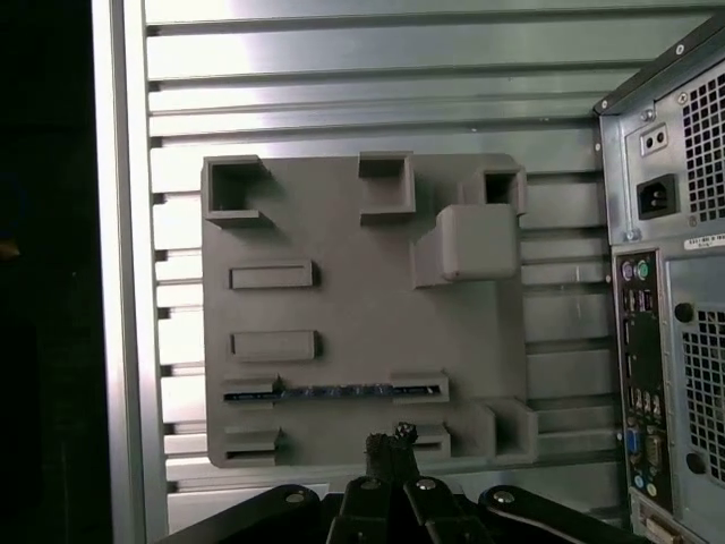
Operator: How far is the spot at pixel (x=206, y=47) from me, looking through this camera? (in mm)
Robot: 315 mm from the camera.
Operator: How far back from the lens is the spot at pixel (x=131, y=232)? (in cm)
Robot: Estimated at 31 cm.
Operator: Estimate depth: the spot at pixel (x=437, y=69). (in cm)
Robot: I'd say 32 cm.
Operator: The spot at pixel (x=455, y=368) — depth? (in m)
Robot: 0.31 m, roughly.
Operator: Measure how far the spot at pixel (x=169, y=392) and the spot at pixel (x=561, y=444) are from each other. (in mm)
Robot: The distance is about 276 mm.
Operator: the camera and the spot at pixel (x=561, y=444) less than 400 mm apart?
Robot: Yep
